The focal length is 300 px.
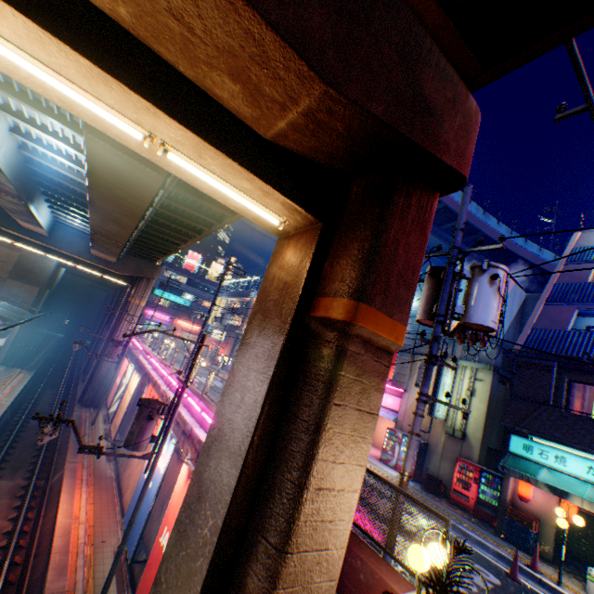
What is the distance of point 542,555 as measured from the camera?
11.4 m

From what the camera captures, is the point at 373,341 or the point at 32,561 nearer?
the point at 373,341

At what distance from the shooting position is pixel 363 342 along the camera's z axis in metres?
4.65

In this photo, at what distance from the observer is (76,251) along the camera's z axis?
27.8m

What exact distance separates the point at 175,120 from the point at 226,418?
4.63m

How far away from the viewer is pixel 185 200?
46.4 ft

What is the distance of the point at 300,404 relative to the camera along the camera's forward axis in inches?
175

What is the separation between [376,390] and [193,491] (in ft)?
11.9

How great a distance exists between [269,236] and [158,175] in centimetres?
4645

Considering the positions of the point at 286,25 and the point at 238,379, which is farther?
the point at 238,379

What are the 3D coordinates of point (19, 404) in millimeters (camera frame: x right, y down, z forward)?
(-25448, 9847, 27281)

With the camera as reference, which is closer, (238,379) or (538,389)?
(238,379)

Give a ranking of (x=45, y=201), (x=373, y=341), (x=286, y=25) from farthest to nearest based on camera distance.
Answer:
(x=45, y=201)
(x=373, y=341)
(x=286, y=25)

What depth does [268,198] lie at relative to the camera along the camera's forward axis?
16.3ft

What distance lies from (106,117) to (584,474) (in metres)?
17.2

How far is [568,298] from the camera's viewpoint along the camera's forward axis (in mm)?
14227

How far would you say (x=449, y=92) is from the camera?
484 cm

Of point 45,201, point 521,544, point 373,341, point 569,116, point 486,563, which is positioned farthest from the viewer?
point 45,201

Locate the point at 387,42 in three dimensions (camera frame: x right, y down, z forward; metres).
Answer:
(1.21, -3.40, 3.97)

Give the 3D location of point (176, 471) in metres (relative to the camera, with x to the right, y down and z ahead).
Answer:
(-4.96, 7.23, 12.27)

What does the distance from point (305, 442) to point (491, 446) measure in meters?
16.8

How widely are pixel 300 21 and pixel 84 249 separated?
32151 millimetres

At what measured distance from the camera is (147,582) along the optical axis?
9367 millimetres
